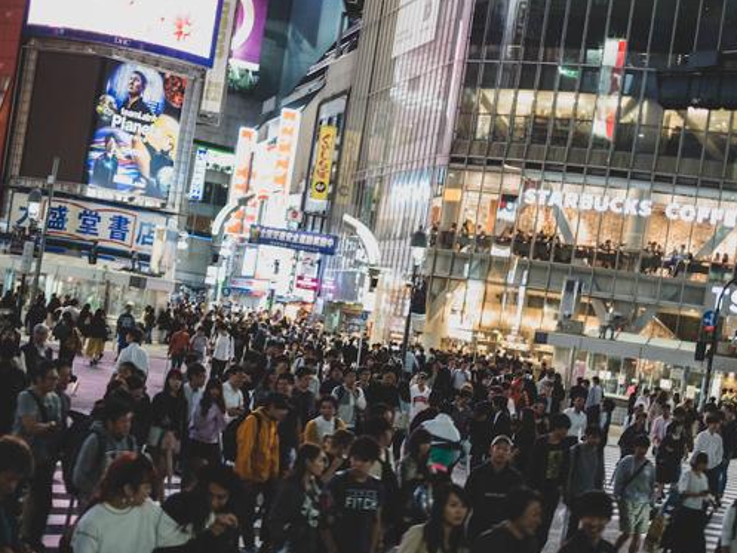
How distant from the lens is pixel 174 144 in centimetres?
7312

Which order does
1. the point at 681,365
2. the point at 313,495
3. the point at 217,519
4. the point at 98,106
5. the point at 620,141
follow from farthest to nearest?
the point at 98,106, the point at 620,141, the point at 681,365, the point at 313,495, the point at 217,519

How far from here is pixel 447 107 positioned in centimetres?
6471

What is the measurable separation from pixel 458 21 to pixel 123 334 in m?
33.2

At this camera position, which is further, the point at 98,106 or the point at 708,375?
the point at 98,106

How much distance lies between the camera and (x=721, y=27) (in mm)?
58266

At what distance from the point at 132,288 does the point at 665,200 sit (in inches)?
982

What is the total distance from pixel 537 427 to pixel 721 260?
1673 inches

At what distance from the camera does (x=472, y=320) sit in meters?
61.6

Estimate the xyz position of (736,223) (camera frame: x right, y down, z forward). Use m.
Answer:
(15.50, -2.25, 57.81)

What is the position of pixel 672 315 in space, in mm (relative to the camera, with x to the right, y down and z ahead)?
(12934, 1641, 58330)

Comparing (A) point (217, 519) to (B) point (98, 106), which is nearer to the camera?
(A) point (217, 519)

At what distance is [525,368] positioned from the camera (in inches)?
1670

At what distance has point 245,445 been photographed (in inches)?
491

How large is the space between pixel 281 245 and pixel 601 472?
4943cm

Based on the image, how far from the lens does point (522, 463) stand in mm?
15873

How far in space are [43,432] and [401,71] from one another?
65.2 m

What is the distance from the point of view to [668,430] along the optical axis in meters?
19.5

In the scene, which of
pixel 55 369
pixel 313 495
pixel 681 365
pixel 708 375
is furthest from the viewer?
pixel 681 365

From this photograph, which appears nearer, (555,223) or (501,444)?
(501,444)

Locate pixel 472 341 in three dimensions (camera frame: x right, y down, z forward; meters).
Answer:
(4.63, 2.91, 61.19)

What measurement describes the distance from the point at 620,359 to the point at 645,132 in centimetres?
1150

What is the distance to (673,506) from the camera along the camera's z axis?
632 inches
